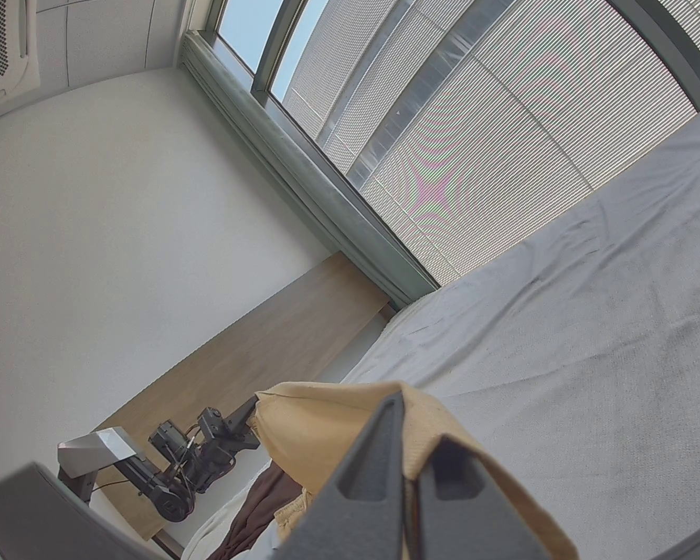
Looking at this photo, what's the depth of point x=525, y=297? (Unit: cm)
49.8
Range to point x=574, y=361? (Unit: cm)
26.2
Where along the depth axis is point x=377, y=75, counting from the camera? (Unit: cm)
103.2
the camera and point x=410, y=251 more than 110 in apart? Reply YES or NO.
NO
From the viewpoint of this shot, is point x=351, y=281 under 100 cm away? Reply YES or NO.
NO
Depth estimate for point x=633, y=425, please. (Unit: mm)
142
